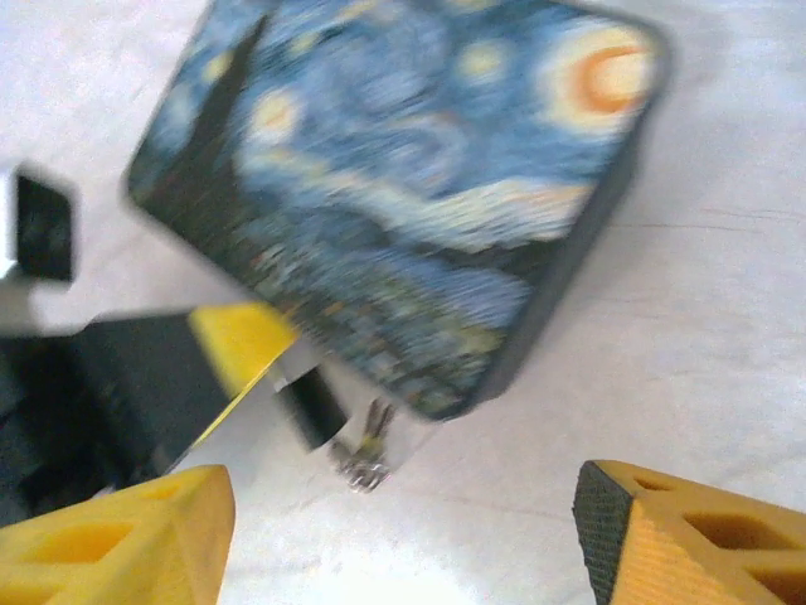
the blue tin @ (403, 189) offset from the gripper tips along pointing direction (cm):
8.8
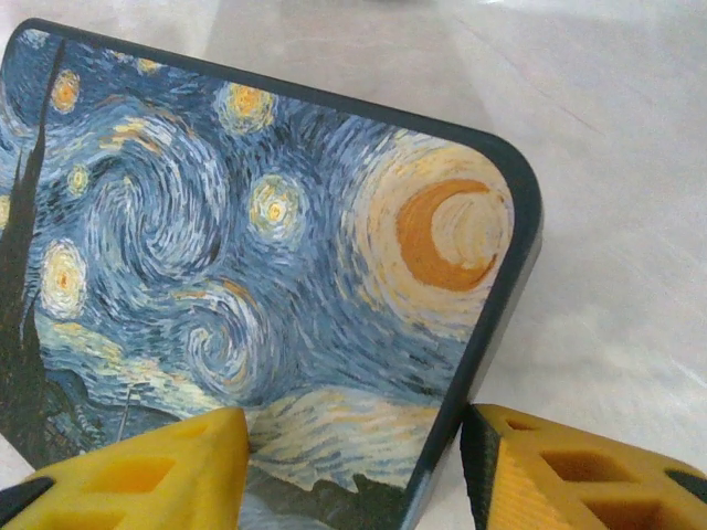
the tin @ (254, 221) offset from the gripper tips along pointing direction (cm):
2.0
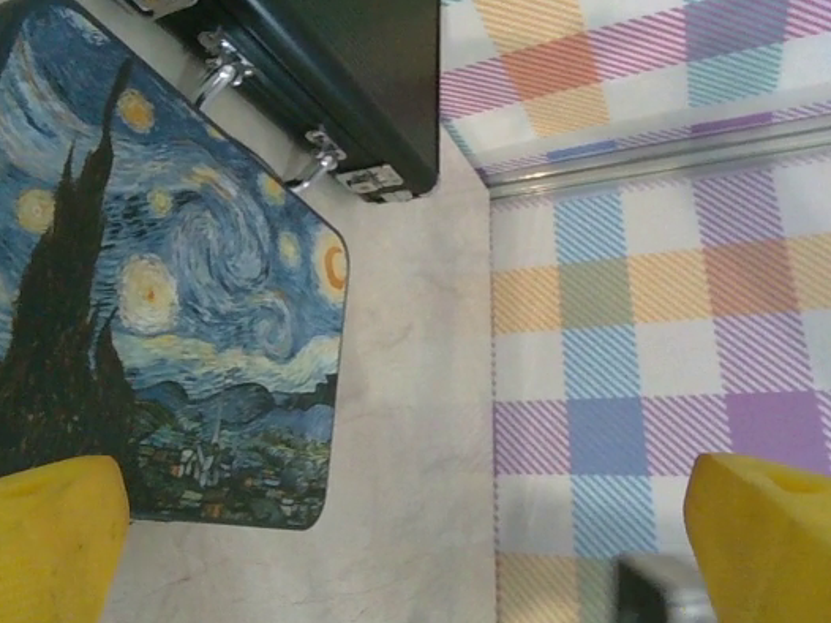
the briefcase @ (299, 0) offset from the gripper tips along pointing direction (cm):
25.5
